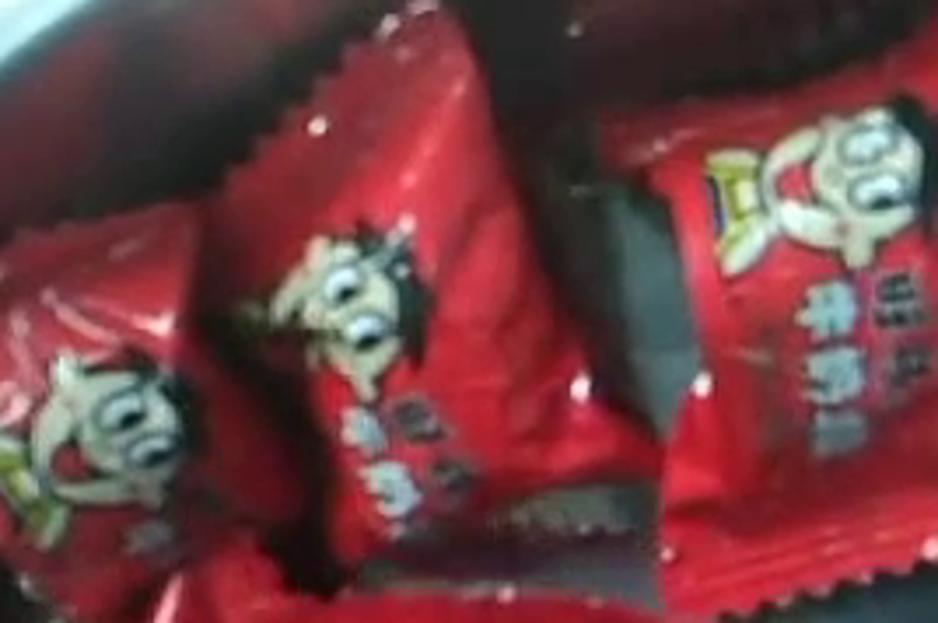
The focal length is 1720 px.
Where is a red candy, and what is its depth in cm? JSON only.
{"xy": [852, 432], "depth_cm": 11.7}
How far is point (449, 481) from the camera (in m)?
0.119
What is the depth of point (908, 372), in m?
0.115
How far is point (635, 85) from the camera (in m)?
0.123
